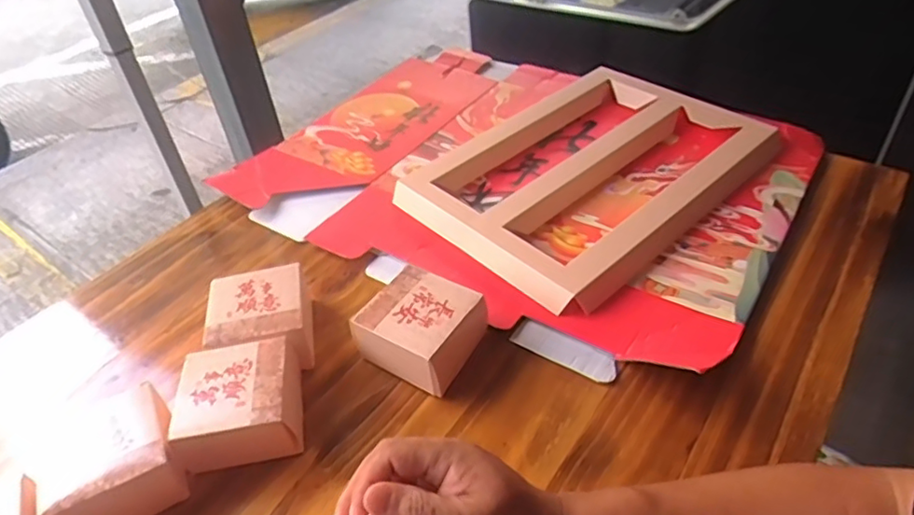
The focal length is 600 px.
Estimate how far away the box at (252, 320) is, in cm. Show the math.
Opposite edges: (205, 316), (312, 316)
Physical size ≈ 9.9 cm
Apparent size = 312 − 205 = 107 px
Depth = focal length × physical size / apparent size = 600 × 9.9 / 107 = 55.5 cm
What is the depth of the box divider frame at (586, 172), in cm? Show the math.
Opposite edges: (393, 201), (781, 143)
Physical size ≈ 46.8 cm
Apparent size = √((781 − 393)² + (201 − 143)²) = 392 px
Depth = focal length × physical size / apparent size = 600 × 46.8 / 392 = 71.6 cm
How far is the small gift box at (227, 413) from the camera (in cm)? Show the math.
Opposite edges: (235, 344), (235, 466)
Physical size ≈ 9.8 cm
Apparent size = 466 − 344 = 122 px
Depth = focal length × physical size / apparent size = 600 × 9.8 / 122 = 48.2 cm
